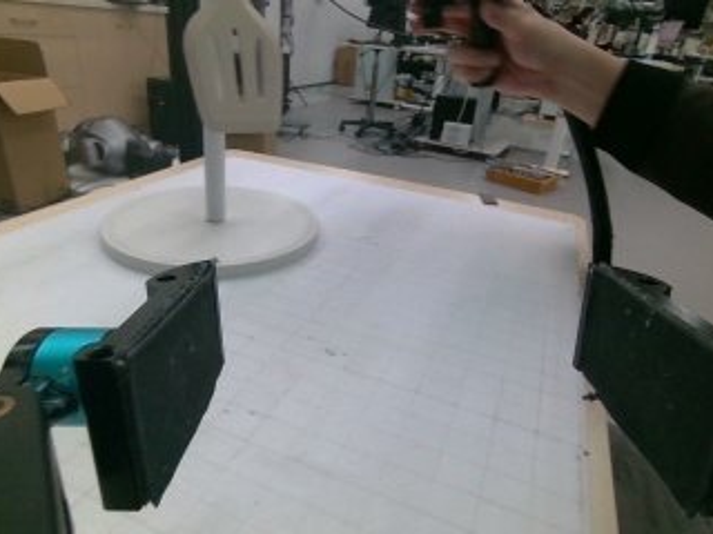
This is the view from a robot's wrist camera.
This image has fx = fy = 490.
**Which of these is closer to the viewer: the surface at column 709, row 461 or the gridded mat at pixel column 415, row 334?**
the surface at column 709, row 461

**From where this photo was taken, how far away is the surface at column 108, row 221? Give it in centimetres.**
about 45.5 cm

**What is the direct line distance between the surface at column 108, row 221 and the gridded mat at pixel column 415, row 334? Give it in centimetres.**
about 31.0 cm

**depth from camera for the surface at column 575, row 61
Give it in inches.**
about 16.3 in

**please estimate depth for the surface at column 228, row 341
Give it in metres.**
about 0.327 m

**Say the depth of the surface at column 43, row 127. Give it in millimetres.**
about 2012 mm

